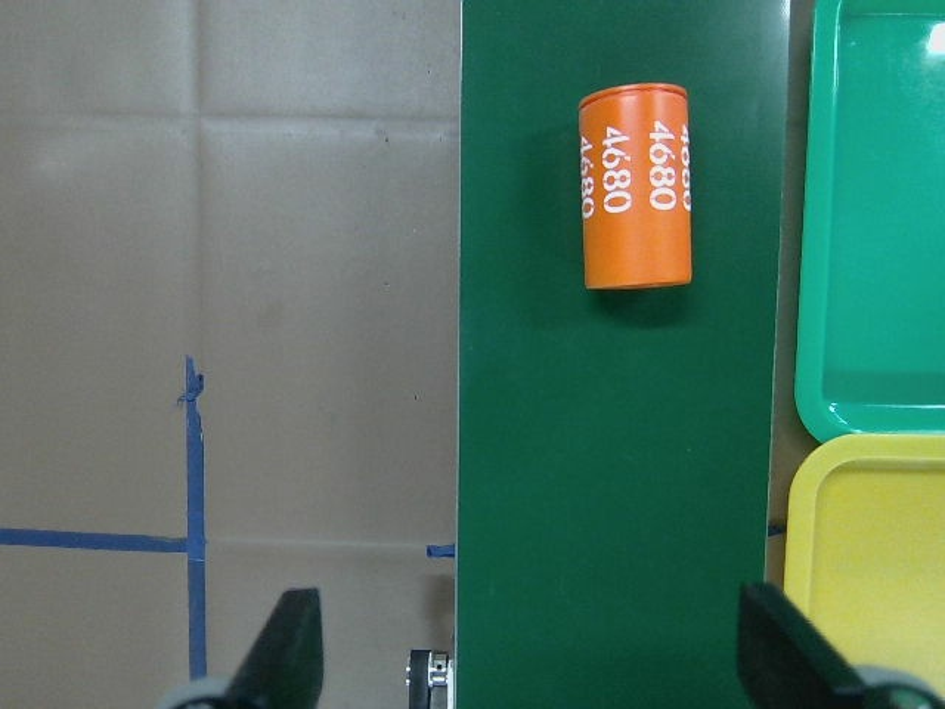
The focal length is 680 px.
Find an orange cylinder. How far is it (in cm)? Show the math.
Pixel: (635, 126)
Endpoints: (633, 85), (638, 287)
Apparent size = √((638 − 633)² + (287 − 85)²) = 202 px
Physical size ≈ 8.4 cm
Depth = focal length × physical size ÷ apparent size = 680 × 8.4 ÷ 202 = 28.3 cm
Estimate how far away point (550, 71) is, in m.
0.311
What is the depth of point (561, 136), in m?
0.313
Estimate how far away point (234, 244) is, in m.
0.393
